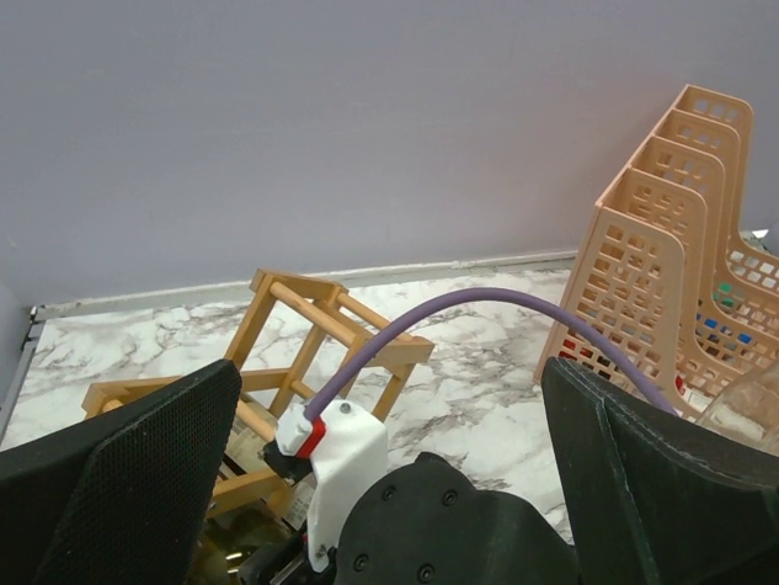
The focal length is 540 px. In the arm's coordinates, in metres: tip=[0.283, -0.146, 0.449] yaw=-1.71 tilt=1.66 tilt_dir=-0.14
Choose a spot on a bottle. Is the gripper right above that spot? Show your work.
Bottle: pixel (757, 409)
Spot straight below the gripper: below the picture
Gap right in the picture: about 0.308 m
Gap up in the picture: about 0.150 m
Picture right, in the arm's axes = (cos(yaw), sin(yaw)) = (cos(-1.71), sin(-1.71)) = (-0.139, -0.990)
Picture up, in the arm's axes = (-sin(yaw), cos(yaw)) = (0.990, -0.139)
Move = gap right * picture right + gap up * picture up = 0.308 * (-0.139, -0.990) + 0.150 * (0.990, -0.139) = (0.106, -0.326) m
Goal = tip + move = (0.283, -0.146) + (0.106, -0.326) = (0.389, -0.472) m
Length of the move = sqrt(0.106^2 + (-0.326)^2) = 0.343 m
Lined up (within 0.02 m)? 0.343 >= 0.02, so no
